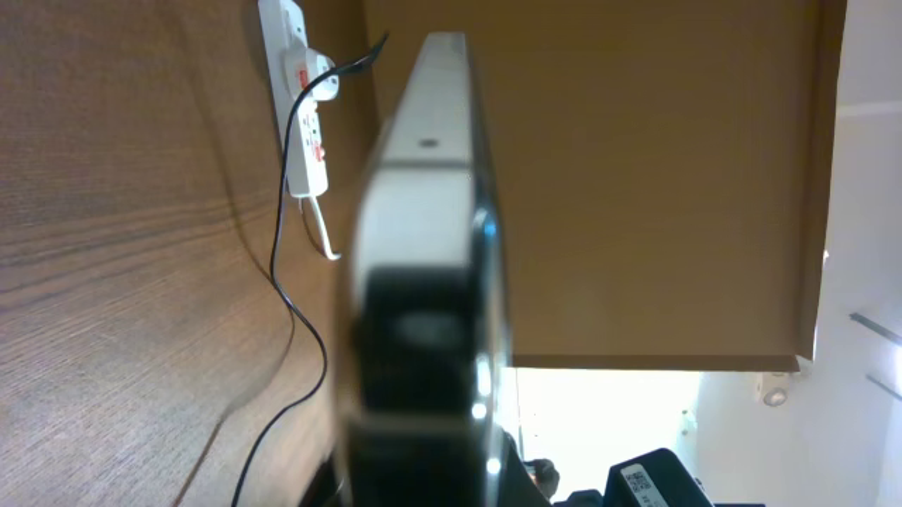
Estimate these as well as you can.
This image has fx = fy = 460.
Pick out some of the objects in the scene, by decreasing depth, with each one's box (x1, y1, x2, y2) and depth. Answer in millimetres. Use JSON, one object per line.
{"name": "brown cardboard box", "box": [366, 0, 846, 370], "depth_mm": 780}
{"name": "white power strip", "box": [259, 0, 328, 199], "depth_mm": 464}
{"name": "white power plug", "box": [283, 44, 338, 101], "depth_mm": 454}

